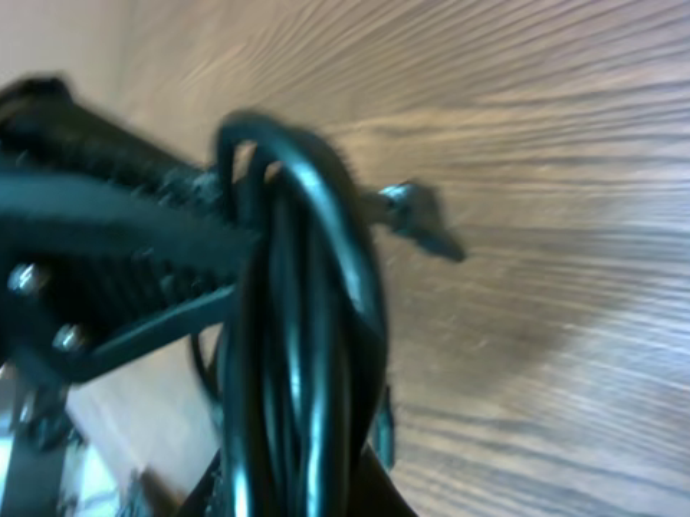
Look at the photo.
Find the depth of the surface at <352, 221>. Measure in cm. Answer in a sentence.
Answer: As far as I can tell, the surface at <352, 221> is 7.3 cm from the camera.
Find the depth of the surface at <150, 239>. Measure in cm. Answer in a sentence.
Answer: The estimated depth of the surface at <150, 239> from the camera is 9.6 cm.
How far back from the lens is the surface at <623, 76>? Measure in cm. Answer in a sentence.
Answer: The surface at <623, 76> lies at roughly 21.4 cm from the camera.
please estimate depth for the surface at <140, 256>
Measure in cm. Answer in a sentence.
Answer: Seen from the camera, the surface at <140, 256> lies at a depth of 10.1 cm.
